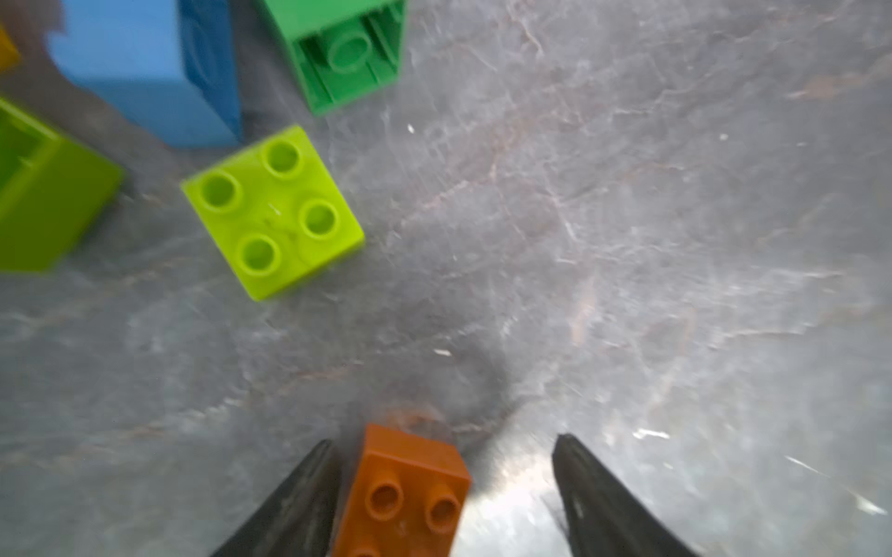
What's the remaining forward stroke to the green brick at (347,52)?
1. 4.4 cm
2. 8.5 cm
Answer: 1
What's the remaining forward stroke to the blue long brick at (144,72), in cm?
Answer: 1.3 cm.
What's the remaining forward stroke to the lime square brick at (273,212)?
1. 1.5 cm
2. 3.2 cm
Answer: 1
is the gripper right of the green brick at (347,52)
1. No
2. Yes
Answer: 2
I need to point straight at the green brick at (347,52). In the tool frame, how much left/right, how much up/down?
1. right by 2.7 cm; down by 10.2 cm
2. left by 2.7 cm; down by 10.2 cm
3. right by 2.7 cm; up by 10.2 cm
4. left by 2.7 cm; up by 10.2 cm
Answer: 4
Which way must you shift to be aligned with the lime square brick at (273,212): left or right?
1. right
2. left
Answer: 2
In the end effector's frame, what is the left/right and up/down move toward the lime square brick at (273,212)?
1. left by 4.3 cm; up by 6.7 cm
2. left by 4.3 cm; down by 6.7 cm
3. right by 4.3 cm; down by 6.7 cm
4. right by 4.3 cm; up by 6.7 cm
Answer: 1
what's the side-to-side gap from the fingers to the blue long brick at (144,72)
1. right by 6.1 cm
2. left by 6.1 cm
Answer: 2
